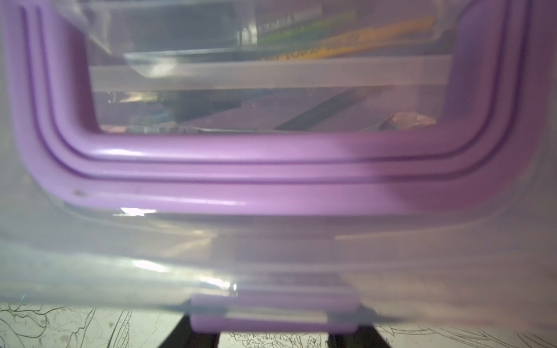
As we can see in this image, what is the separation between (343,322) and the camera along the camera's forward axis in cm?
7.1

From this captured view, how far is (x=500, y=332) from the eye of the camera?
150 millimetres

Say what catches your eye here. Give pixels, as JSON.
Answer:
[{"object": "latch", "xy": [271, 316]}]

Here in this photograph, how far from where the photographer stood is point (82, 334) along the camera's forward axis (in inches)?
7.00

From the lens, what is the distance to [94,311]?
0.179 m

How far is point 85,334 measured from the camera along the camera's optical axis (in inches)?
7.00

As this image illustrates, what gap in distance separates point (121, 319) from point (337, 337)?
20.0cm

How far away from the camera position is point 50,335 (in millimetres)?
180

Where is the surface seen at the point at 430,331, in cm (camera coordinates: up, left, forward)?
(-11.7, -12.4, 15.3)

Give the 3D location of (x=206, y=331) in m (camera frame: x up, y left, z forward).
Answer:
(-0.053, 0.024, 0.069)

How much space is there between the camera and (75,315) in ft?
0.589

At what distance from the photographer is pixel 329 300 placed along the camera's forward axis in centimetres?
8.2
